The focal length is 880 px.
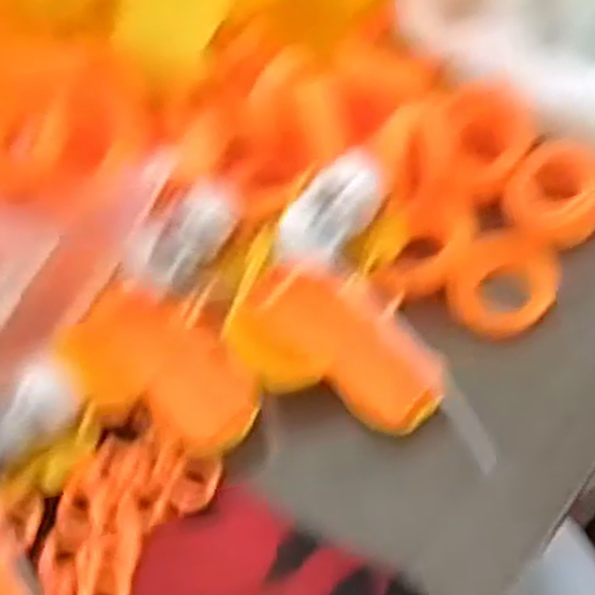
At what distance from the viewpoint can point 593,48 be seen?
53.7 centimetres

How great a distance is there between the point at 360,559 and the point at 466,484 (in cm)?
6.7

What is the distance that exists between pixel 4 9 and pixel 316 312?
0.814 ft

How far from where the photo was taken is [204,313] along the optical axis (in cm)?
50.3

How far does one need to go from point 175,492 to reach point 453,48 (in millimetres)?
309

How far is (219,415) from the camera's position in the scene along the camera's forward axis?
18.67 inches

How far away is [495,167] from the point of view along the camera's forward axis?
0.531m

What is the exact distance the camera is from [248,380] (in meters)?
0.480

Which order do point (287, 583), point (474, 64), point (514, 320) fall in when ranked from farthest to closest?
1. point (474, 64)
2. point (514, 320)
3. point (287, 583)

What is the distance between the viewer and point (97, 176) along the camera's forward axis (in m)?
0.517

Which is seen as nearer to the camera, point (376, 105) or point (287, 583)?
point (287, 583)

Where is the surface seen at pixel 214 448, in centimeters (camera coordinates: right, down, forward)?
(-4.3, 8.0, 47.0)

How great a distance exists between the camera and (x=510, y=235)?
50.8 cm

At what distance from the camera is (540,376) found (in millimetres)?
485

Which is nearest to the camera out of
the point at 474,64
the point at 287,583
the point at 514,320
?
the point at 287,583

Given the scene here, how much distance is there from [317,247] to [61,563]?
214 millimetres

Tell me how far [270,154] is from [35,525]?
25.1 cm

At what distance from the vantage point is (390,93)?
53.4 centimetres

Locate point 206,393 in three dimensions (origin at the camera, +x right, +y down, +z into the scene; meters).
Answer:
(-0.048, 0.052, 0.479)

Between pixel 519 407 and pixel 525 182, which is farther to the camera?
pixel 525 182

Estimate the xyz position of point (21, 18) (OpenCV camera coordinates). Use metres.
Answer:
(-0.154, -0.156, 0.532)

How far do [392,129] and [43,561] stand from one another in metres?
0.303
